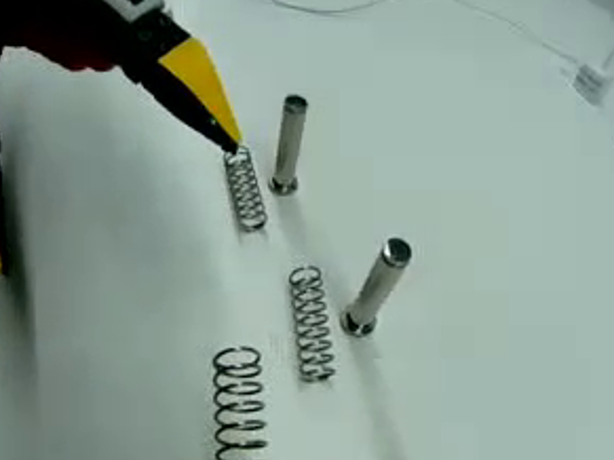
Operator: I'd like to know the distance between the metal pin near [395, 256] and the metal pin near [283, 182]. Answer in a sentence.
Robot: They're about 0.101 m apart.
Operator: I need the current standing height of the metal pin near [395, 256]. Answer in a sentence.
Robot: It stands 0.058 m high.
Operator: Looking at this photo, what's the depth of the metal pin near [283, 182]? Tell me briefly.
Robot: Around 0.239 m.
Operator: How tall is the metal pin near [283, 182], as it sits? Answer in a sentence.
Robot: Its top is 0.059 m up.
